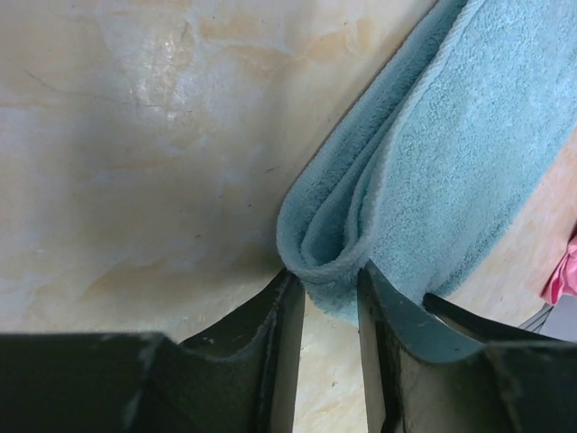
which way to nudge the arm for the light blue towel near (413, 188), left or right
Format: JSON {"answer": "right"}
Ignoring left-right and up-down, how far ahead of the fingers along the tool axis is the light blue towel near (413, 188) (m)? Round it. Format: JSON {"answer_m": 0.03}
